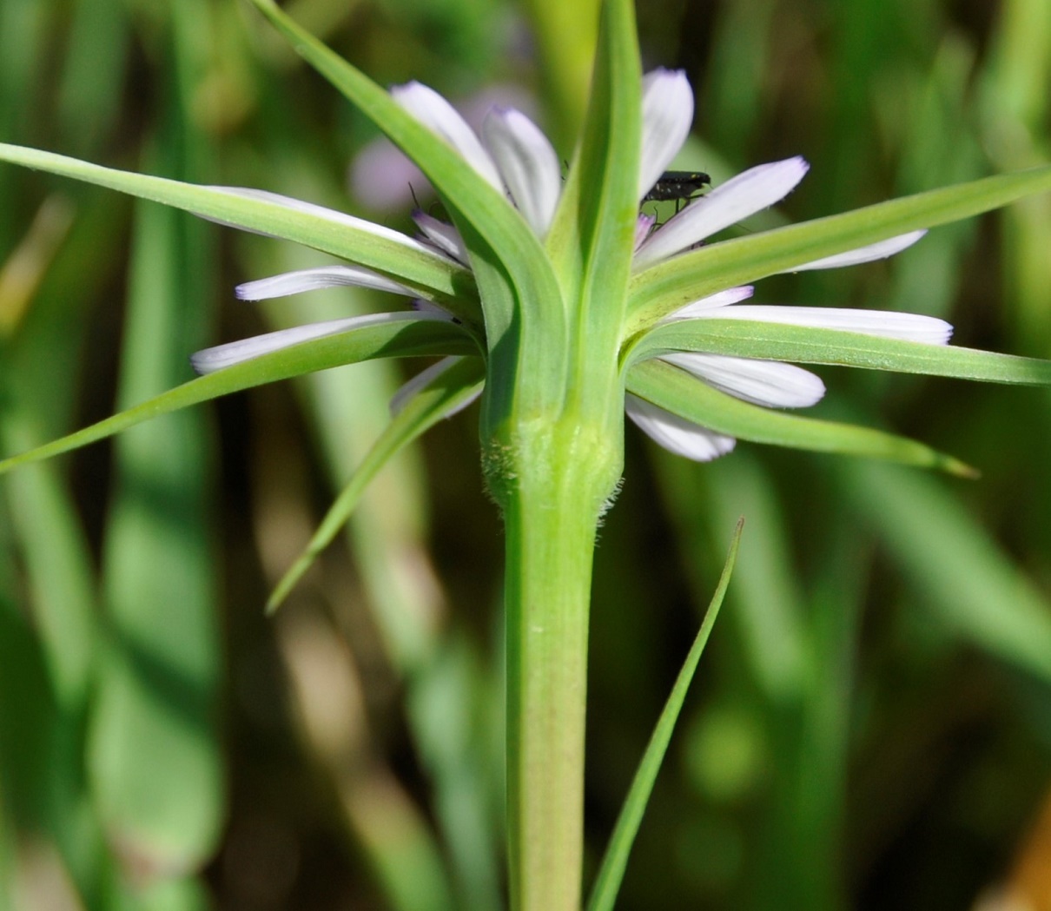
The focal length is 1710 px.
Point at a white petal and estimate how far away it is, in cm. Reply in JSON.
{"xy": [294, 339], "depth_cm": 9.6}
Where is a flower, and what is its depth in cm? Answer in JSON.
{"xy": [656, 243], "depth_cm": 9.3}
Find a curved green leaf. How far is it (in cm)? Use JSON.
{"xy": [776, 424], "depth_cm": 9.6}
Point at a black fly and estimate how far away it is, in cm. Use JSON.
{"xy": [678, 187], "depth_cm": 9.9}
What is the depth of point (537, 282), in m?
0.087
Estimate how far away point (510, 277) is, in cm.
8.8
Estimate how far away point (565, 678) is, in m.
0.086
